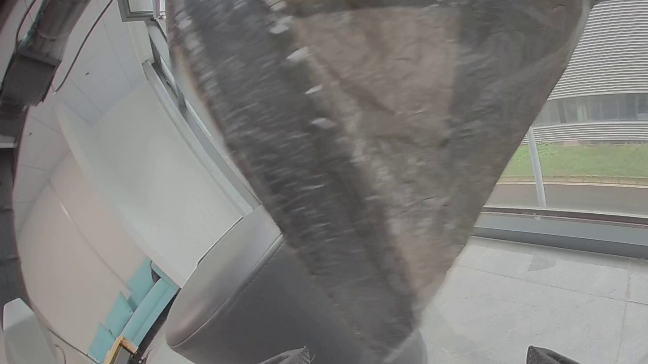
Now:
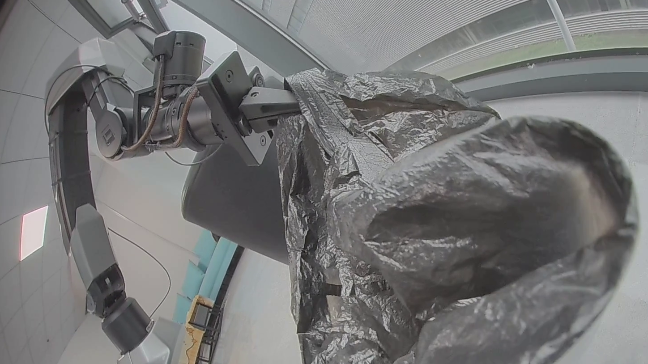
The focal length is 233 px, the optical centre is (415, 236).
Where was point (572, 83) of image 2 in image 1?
[574, 243]
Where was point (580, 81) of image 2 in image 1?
[581, 242]
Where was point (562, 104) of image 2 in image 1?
[563, 261]
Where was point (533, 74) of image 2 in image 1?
[539, 227]
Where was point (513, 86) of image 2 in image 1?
[519, 233]
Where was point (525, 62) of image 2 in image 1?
[531, 211]
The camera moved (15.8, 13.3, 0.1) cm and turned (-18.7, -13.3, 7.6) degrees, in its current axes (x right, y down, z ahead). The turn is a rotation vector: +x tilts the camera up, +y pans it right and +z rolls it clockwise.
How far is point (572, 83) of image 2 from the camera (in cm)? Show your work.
In image 1: (574, 243)
Lens distortion: too large to triangulate
Depth ~ 38.0 cm
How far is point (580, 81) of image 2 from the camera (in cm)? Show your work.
In image 1: (581, 242)
Lens distortion: too large to triangulate
Depth ~ 36.3 cm
